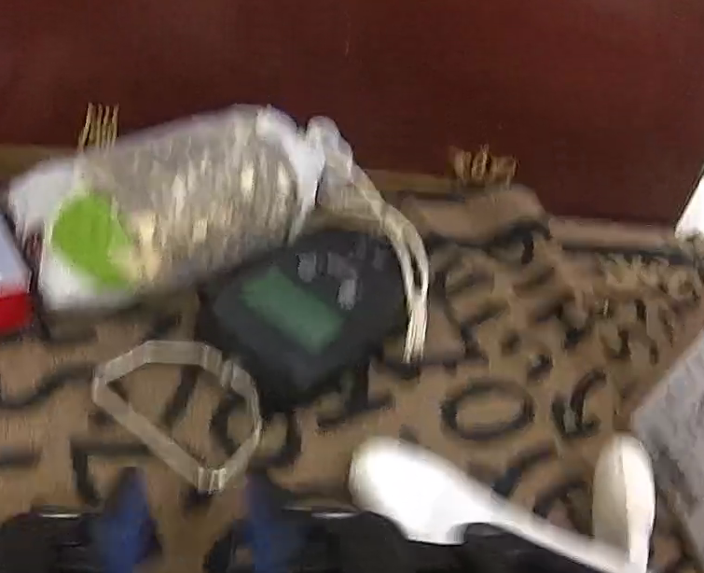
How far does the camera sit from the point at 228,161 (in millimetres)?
224

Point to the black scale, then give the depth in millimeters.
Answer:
(306, 309), 221 millimeters

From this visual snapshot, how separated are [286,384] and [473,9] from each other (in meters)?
0.198

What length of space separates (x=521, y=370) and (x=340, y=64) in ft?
0.485

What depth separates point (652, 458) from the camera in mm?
248

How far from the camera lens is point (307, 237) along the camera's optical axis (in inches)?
9.74

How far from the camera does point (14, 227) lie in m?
0.206

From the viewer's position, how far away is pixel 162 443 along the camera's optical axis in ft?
0.622

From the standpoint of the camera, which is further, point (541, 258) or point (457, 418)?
point (541, 258)

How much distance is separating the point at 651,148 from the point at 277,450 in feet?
1.055

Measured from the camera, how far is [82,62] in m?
0.245

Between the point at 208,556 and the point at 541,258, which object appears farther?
the point at 541,258

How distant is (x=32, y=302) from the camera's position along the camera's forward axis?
0.635 feet

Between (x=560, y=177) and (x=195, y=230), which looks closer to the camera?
(x=195, y=230)

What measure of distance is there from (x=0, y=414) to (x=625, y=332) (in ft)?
0.887

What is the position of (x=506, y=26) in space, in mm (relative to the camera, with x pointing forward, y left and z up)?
(311, -78, 122)

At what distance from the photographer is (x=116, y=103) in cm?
26.2

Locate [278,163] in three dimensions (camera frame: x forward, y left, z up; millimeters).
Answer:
(236, 25, 42)
